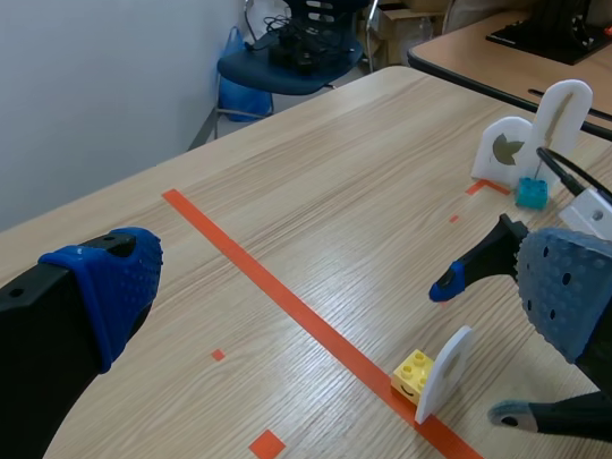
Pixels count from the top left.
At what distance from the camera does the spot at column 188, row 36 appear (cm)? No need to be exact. Approximately 166 cm.
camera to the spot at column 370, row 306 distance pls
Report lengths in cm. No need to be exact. Approximately 42 cm.
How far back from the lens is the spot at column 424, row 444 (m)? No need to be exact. Approximately 0.33 m.
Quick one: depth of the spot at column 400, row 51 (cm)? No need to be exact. Approximately 232 cm.
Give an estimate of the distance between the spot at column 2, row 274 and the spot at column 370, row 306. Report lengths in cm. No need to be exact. Approximately 37 cm.
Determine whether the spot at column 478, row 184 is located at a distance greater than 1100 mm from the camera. No.
